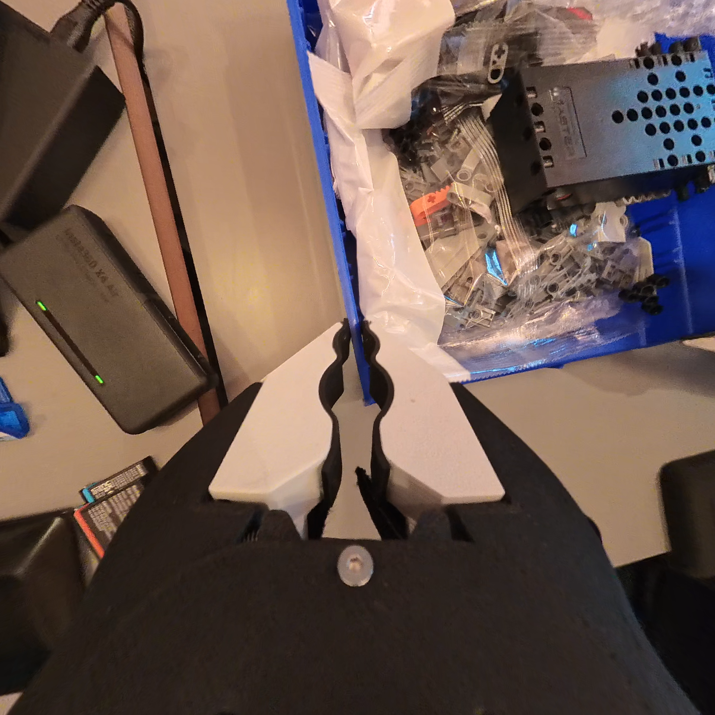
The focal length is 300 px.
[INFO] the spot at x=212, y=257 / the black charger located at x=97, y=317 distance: 3.4 inches
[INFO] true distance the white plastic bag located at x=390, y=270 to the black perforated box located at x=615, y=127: 4.8 inches
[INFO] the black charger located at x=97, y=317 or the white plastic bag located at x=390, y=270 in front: The white plastic bag
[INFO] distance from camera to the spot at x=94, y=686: 1.5 inches
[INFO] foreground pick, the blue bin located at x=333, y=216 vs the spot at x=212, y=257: The blue bin located at x=333, y=216
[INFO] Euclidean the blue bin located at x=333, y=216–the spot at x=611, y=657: 6.0 inches
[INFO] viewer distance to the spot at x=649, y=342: 7.9 inches
